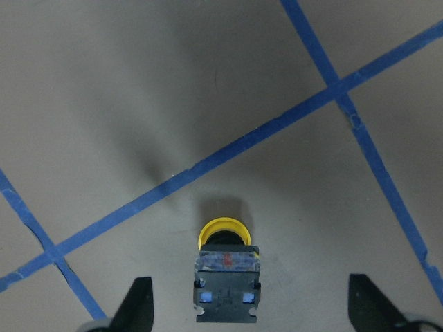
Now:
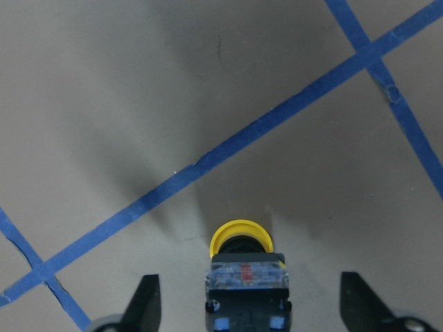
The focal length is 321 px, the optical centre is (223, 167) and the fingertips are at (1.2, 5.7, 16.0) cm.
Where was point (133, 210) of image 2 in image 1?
[135, 205]
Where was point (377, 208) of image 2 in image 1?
[338, 213]
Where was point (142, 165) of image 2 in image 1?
[145, 168]
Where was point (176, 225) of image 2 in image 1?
[171, 219]
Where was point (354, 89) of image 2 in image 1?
[324, 116]
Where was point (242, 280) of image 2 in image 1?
[223, 265]
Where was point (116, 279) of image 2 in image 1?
[117, 262]
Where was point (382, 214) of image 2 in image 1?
[342, 218]
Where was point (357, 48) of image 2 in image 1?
[328, 83]
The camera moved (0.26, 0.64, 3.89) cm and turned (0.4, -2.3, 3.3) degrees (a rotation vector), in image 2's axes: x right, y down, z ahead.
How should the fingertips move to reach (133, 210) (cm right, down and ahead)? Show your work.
Match in image 1: (135, 205)
Lens distortion: small
Corrected for the turn = (135, 205) rotated by (-0.4, 2.3, -3.3) degrees = (151, 211)
Shift in x = 151 - 133 = 18 px
Pixels from centre = 151 - 223 = -72 px
Depth = (focal length · move right - pixels from centre · move ahead) / shift = (321 · 0.26 - (-72) · 3.89) / 18 = (83.46 - (-280.08)) / 18 = 363.54 / 18 = 20.2 cm
Right of the camera = (x - centre x) · depth / focal length = (133 - 223) · 20.2 / 321 = -5.7 cm
Down from the camera = (y - centre y) · depth / focal length = (210 - 167) · 20.2 / 321 = 2.7 cm
Offset = (right, down, depth) - fingertips = (-5.7, 2.7, 20.2) - (1.2, 5.7, 16.0) = (-6.9, -3.0, 4.2) cm
Would closing now pinch that exact spot? no
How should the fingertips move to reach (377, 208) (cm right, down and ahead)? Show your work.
Match in image 1: (338, 213)
Lens distortion: small
Corrected for the turn = (338, 213) rotated by (-0.4, 2.3, -3.3) degrees = (355, 209)
Shift in x = 355 - 377 = -22 px
Pixels from centre = 355 - 223 = 132 px
Depth = (focal length · move right - pixels from centre · move ahead) / shift = (321 · 0.26 - 132 · 3.89) / (-22) = (83.46 - 513.48) / (-22) = -430.02 / (-22) = 19.5 cm
Right of the camera = (x - centre x) · depth / focal length = (377 - 223) · 19.5 / 321 = 9.4 cm
Down from the camera = (y - centre y) · depth / focal length = (208 - 167) · 19.5 / 321 = 2.5 cm
Offset = (right, down, depth) - fingertips = (9.4, 2.5, 19.5) - (1.2, 5.7, 16.0) = (8.2, -3.2, 3.5) cm
Would closing now pinch that exact spot? no
